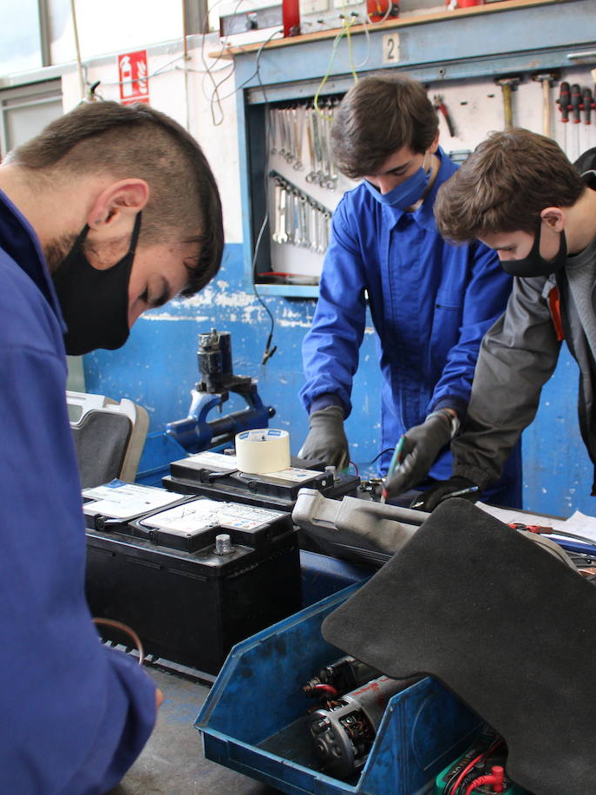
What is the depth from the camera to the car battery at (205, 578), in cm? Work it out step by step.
Edge pixels: (84, 579), (300, 579)
Physical span across the view ≈ 29.5 cm
Apparent span = 300 - 84 = 216 px
Focal length ≈ 850 px
Distance from the camera = focal length · physical span / apparent span = 850 · 29.5 / 216 = 116.1 cm
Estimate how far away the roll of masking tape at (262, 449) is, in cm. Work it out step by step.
Edge pixels: (235, 451), (290, 451)
Physical span across the view ≈ 9.4 cm
Apparent span = 290 - 235 = 55 px
Distance from the camera = focal length · physical span / apparent span = 850 · 9.4 / 55 = 145.3 cm
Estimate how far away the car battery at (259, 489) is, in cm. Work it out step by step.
Edge pixels: (169, 467), (354, 494)
Physical span across the view ≈ 31.5 cm
Apparent span = √((354 - 169)² + (494 - 467)²) = 187 px
Distance from the camera = focal length · physical span / apparent span = 850 · 31.5 / 187 = 143.2 cm
